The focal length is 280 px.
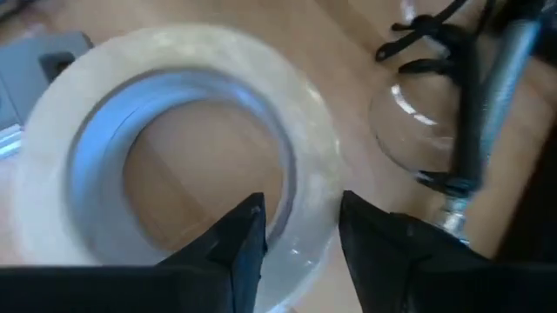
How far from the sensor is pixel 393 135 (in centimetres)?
12.8

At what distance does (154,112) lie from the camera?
0.122m

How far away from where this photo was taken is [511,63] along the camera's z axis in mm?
121

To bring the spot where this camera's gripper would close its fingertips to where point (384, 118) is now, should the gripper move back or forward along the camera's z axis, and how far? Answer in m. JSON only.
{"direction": "forward", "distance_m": 0.019}

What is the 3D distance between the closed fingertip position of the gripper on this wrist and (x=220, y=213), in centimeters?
3.9

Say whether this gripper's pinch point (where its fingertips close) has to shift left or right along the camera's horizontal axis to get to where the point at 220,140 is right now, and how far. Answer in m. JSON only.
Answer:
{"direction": "left", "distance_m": 0.036}

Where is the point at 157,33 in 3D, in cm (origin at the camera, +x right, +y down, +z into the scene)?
(-4.3, -4.4, 10.1)

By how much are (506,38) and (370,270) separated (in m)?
0.122

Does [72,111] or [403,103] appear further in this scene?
[403,103]

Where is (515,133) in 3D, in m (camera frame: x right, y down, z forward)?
(0.119, -0.011, 0.139)

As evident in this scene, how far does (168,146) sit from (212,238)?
0.072 metres

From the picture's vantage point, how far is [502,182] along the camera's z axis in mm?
137

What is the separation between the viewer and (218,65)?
0.102m

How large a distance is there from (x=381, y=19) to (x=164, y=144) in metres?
0.115

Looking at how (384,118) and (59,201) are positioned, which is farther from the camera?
(384,118)

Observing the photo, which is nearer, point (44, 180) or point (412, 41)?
point (44, 180)

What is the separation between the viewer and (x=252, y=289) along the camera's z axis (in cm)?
7.7

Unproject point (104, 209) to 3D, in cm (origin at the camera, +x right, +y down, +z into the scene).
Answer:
(-6.8, 2.1, 10.9)

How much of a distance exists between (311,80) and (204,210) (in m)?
0.075

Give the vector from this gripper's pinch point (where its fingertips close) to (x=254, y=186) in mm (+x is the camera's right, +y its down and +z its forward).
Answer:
(-21, -4, 16)

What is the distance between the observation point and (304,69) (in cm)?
12.8

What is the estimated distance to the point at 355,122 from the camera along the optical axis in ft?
0.419

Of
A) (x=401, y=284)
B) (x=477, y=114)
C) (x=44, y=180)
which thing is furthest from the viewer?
(x=477, y=114)

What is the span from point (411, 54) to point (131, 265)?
5.82 inches

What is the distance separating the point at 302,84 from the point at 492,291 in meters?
0.082

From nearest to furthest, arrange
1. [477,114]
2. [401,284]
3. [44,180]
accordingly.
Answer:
[401,284], [44,180], [477,114]

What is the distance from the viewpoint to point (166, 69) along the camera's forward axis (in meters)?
0.101
